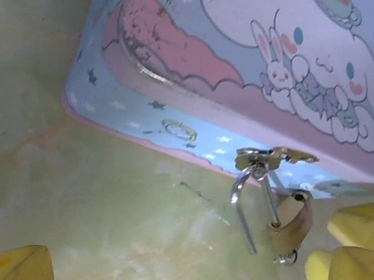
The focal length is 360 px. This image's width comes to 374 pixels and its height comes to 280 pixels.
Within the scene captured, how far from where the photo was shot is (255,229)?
0.703ft

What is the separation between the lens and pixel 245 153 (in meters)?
0.155

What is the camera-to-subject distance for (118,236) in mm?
168

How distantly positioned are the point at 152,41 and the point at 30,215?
91mm

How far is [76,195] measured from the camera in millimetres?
161

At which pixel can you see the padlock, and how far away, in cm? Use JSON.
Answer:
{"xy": [290, 221], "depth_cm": 20.1}

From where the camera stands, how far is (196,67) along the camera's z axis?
115 mm

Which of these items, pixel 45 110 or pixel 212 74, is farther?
pixel 45 110

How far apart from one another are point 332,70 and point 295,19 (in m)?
0.028

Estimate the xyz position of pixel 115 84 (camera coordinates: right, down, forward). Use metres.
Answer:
(-0.024, -0.018, 0.119)

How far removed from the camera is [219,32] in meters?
0.123

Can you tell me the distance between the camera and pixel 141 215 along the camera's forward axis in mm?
176

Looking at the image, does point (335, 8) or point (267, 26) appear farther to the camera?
point (335, 8)

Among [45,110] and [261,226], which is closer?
[45,110]

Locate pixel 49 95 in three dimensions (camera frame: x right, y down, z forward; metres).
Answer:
(-0.061, -0.020, 0.161)

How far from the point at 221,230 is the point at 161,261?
40mm

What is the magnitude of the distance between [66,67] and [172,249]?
4.01 inches

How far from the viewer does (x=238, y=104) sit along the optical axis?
0.402 ft
